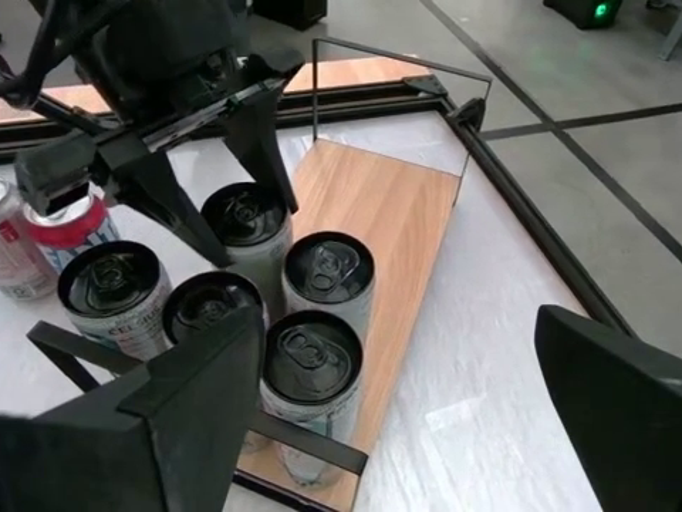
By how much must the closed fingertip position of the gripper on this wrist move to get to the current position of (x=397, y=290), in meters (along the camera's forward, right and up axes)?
(0.348, 0.041, -0.017)

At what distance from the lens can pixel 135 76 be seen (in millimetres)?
244

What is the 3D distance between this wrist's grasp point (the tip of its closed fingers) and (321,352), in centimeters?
13.8

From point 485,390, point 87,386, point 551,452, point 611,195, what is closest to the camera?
point 87,386

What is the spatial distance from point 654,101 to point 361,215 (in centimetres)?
268.8

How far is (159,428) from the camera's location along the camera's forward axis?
0.064m

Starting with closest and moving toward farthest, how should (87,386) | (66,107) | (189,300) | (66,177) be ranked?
1. (66,177)
2. (189,300)
3. (87,386)
4. (66,107)

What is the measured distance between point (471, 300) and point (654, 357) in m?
0.448

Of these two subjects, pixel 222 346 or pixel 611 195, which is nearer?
pixel 222 346

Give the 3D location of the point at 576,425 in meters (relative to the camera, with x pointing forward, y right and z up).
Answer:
(0.087, 0.046, -0.033)

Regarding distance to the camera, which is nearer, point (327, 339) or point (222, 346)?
point (222, 346)

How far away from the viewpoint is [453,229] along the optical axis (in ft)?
1.899

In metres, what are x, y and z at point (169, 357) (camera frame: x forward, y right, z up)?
(0.080, -0.029, -0.017)

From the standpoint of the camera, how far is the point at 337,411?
23.5 cm

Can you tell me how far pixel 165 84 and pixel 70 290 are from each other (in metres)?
0.124

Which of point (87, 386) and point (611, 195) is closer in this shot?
point (87, 386)

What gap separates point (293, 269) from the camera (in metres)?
0.279

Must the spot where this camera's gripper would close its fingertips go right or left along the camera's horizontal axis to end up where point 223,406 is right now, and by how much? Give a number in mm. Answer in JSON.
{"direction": "left", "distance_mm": 36}

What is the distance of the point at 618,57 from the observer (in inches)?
108.42

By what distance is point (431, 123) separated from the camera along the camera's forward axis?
729 mm

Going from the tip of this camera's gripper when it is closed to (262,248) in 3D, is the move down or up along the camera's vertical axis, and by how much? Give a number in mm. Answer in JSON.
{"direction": "up", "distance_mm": 23}

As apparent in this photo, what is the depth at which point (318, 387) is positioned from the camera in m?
0.229

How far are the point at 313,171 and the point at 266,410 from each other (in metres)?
0.374

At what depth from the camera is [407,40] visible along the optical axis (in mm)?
2782

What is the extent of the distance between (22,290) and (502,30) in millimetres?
3218

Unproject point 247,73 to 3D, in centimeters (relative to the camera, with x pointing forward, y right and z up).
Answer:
(29.8, -6.0, 11.8)

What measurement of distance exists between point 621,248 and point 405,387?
1648 mm
